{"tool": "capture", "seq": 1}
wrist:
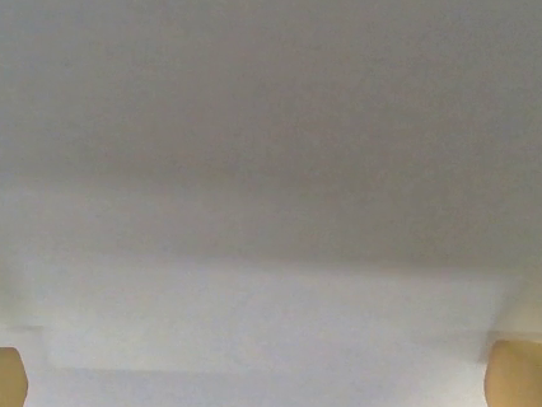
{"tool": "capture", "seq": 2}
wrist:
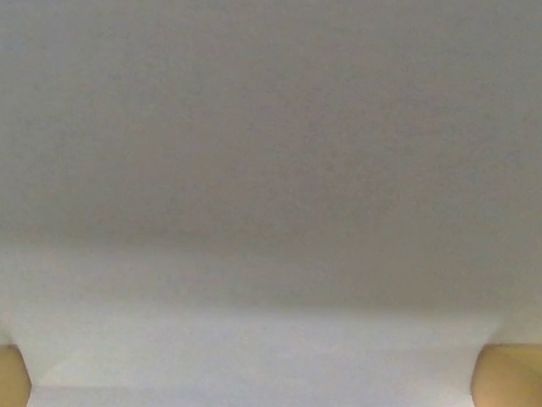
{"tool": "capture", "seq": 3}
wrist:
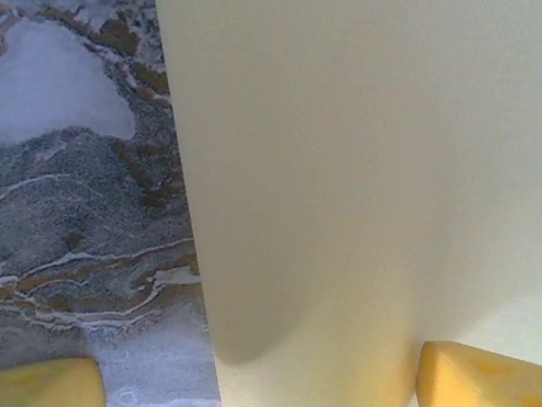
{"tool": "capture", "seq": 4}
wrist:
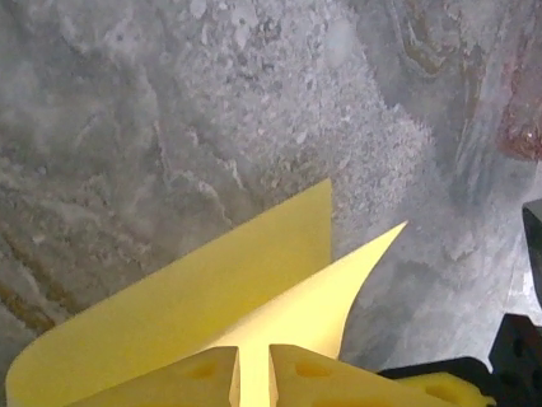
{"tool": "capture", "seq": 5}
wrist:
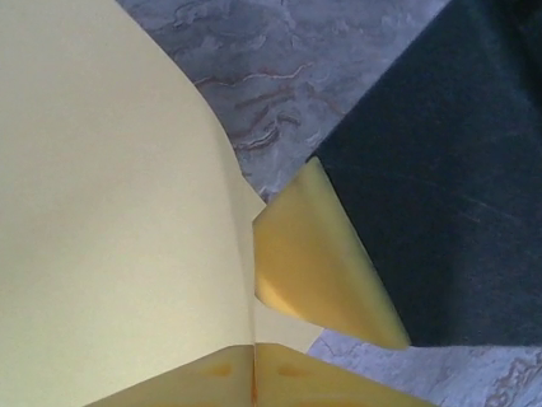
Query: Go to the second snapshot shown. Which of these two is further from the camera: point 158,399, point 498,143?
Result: Point 158,399 sits farther back.
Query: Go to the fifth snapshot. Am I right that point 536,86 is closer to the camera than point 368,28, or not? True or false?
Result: true
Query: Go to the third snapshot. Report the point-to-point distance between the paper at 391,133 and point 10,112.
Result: It's about 6 cm.
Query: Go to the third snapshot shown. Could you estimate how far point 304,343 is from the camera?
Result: Somewhere near 10 cm.
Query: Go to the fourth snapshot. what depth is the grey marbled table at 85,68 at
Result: About 8 cm.
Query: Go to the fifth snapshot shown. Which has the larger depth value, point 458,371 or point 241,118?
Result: Point 458,371 lies farther out.
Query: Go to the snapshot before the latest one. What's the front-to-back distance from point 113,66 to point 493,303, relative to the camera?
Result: I'd say 23 cm.
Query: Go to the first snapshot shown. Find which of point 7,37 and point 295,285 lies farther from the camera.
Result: Point 295,285 is more distant.
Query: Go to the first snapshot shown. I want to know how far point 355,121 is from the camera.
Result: About 8 cm.
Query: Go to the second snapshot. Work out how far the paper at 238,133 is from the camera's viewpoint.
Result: It's 7 cm away.
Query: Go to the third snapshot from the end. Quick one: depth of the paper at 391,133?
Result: Depth: 9 cm.
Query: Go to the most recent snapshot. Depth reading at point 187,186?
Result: It's 14 cm away.
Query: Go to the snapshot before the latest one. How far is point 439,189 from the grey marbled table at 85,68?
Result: Looks like 16 cm.
